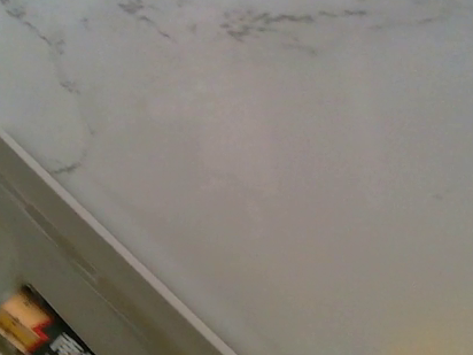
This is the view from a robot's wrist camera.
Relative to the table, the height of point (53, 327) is 24 mm.
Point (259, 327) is 0 mm above the table.
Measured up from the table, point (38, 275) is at 22 mm.
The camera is 93 mm above the table.
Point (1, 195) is 19 mm above the table.
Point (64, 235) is 16 mm above the table.
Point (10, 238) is 21 mm above the table.
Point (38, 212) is 17 mm above the table.
